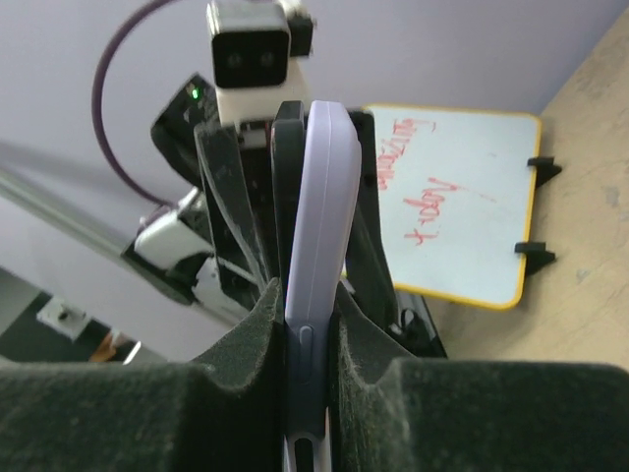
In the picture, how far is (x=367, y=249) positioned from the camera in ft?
0.720

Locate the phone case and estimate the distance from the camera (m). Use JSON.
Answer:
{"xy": [321, 217], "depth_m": 0.094}

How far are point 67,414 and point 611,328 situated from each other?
420 mm

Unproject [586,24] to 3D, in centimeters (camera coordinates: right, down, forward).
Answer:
(42.9, -33.5, 67.4)

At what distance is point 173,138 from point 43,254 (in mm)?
943

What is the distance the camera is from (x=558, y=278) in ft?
1.443

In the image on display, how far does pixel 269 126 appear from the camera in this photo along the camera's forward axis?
255 mm

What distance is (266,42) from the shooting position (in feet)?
0.740

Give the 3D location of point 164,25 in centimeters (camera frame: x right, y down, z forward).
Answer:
(-24.6, -34.5, 69.8)

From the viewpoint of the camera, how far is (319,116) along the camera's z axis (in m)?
0.097

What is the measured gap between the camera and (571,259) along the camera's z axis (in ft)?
1.438

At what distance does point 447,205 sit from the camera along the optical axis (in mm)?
541

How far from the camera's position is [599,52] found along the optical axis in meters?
0.622

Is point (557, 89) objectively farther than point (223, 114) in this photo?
Yes

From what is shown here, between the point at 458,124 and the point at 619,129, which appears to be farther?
the point at 458,124

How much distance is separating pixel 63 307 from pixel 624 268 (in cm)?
130.2

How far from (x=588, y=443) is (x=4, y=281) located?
4.798m

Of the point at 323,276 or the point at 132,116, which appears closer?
the point at 323,276
